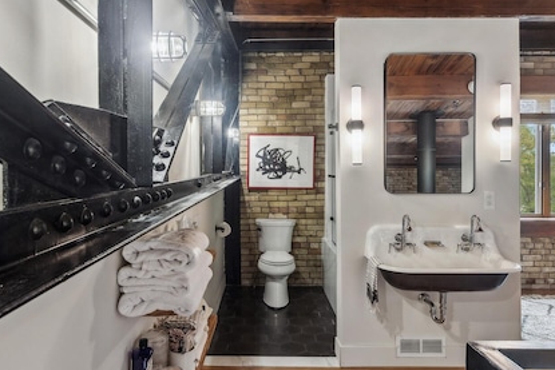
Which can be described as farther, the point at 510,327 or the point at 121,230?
the point at 510,327

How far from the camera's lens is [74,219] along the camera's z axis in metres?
0.78

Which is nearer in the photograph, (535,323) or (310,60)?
(535,323)

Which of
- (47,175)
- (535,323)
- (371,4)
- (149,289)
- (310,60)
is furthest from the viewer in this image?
(310,60)

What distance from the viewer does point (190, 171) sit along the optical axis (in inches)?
102

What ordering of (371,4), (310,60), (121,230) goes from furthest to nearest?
(310,60) → (371,4) → (121,230)

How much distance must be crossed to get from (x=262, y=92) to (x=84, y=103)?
2.96m

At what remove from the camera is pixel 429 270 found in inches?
85.6

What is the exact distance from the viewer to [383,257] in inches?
97.8

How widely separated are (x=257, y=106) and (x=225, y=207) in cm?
119

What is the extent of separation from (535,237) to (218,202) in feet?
11.7

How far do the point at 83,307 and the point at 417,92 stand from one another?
2527 mm

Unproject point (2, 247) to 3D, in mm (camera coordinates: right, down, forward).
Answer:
(-449, 101, 589)

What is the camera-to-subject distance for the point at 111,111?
3.21 ft

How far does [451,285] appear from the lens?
2.17 m

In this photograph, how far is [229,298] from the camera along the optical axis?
12.2ft

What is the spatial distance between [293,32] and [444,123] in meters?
1.80

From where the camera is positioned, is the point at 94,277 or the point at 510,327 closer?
the point at 94,277

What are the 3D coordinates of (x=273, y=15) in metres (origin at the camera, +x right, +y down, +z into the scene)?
(-0.03, -1.25, 2.54)

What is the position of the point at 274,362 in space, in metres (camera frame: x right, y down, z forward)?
(-0.01, 1.27, 2.55)

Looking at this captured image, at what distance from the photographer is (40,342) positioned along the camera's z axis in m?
0.83

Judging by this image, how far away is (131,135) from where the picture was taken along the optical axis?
1026 mm

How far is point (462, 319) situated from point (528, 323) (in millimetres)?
1171
